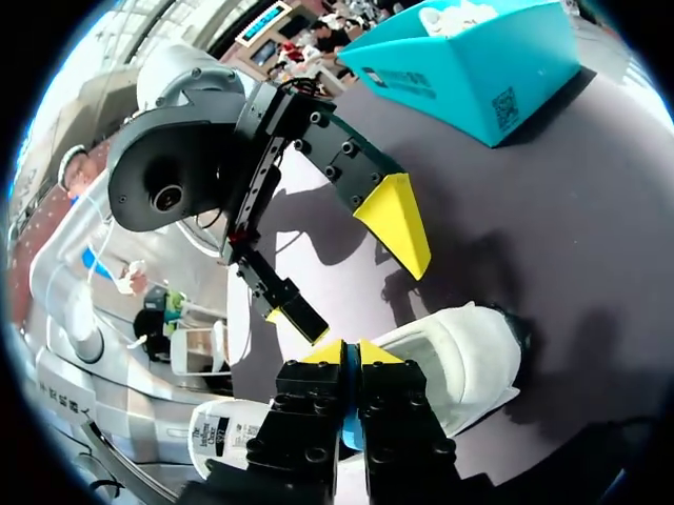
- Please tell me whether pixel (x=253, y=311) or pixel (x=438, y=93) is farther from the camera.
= pixel (x=253, y=311)
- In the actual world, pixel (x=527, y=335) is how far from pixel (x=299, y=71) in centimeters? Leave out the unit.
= 272.6
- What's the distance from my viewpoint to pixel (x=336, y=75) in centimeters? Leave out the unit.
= 192.1
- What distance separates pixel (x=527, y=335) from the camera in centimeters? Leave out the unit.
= 12.8
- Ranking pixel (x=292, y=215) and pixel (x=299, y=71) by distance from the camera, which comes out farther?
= pixel (x=299, y=71)
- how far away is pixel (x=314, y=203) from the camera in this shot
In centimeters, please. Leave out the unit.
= 40.0
